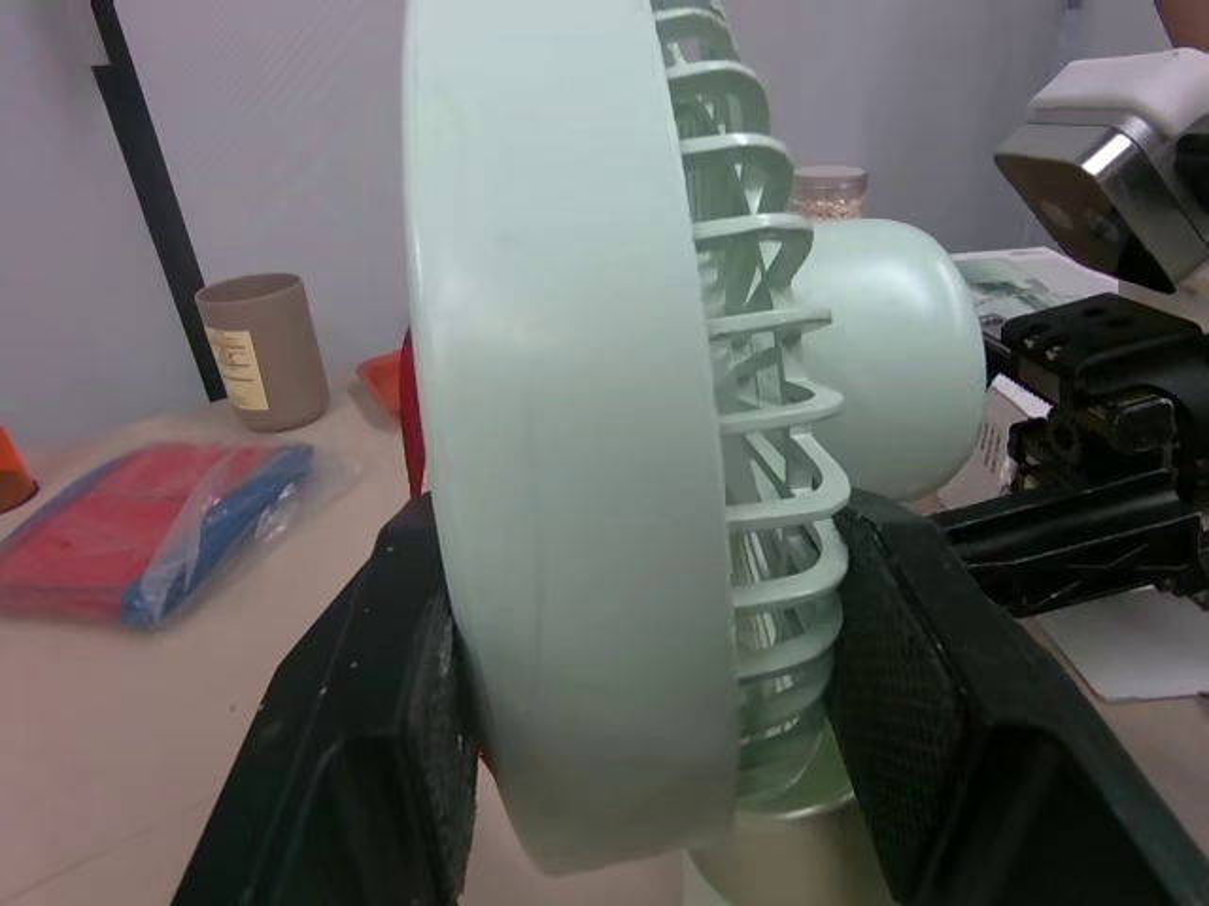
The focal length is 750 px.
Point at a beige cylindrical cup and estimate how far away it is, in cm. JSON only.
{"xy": [263, 350], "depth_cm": 50.4}
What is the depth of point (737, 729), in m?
0.071
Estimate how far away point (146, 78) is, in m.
0.587
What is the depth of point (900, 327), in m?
0.117
